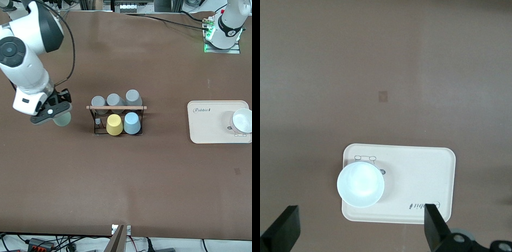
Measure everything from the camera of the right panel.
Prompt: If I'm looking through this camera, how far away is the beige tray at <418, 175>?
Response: 58.7 centimeters

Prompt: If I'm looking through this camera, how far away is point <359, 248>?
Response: 59.8 centimeters

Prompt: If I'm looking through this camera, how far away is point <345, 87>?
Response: 56.1 centimeters

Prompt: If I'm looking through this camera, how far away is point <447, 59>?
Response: 56.6 centimeters

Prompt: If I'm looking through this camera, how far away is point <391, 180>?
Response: 58.6 centimeters

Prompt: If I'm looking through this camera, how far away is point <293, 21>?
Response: 54.1 centimeters

